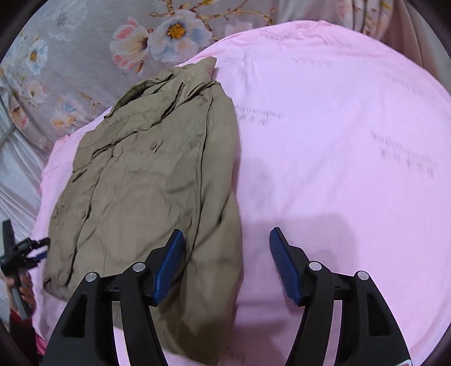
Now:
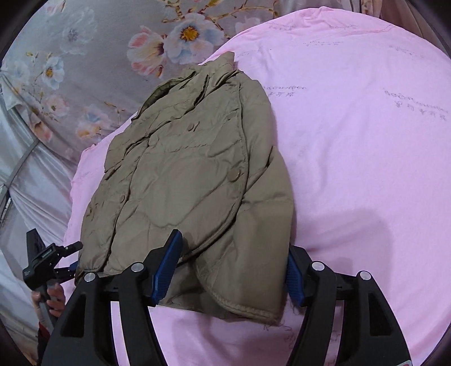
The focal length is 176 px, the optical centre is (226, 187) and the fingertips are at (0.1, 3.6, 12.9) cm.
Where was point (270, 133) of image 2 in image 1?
[229, 177]
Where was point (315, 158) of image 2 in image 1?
[273, 215]
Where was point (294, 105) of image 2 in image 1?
[265, 137]
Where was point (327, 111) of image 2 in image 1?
[299, 152]
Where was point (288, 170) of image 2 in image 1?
[241, 226]
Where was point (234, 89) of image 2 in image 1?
[204, 107]
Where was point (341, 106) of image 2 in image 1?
[318, 147]
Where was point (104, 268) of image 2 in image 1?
[68, 285]
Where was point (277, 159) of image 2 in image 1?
[229, 215]
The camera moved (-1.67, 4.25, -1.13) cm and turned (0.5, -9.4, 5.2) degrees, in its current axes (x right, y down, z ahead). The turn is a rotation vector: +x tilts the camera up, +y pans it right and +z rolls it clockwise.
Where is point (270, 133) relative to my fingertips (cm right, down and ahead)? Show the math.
In image 1: (229, 177)
Lens distortion: too large to triangulate
Depth by eye ≈ 15.5 cm
Right of the camera ≈ 4.2 cm
Down from the camera ≈ -5.1 cm
Offset = (right, down, depth) − fingertips = (4.2, -5.1, 15.5) − (0.1, 3.6, 12.9) = (4.1, -8.7, 2.6) cm
Between the fingers? no
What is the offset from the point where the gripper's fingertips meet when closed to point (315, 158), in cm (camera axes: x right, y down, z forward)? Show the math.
In image 1: (273, 215)
Lens distortion: large, but it has little effect on this depth
Corrected for the turn = (273, 215) rotated by (-0.5, 9.4, -5.2) degrees = (308, 212)
Disparity in y = 212 − 158 = 54 px
Pixels from centre = 212 − 187 = 25 px
Depth = (focal length × move down − pixels from centre × move ahead) / disparity = (176 × 4.25 − 25 × (-1.13)) / 54 = (748 − (-28.25)) / 54 = 776.25 / 54 = 14.4 cm
Right of the camera ≈ 8.2 cm
Down from the camera ≈ -2.6 cm
Offset = (right, down, depth) − fingertips = (8.2, -2.6, 14.4) − (0.1, 3.6, 12.9) = (8.1, -6.2, 1.5) cm
Between the fingers? no
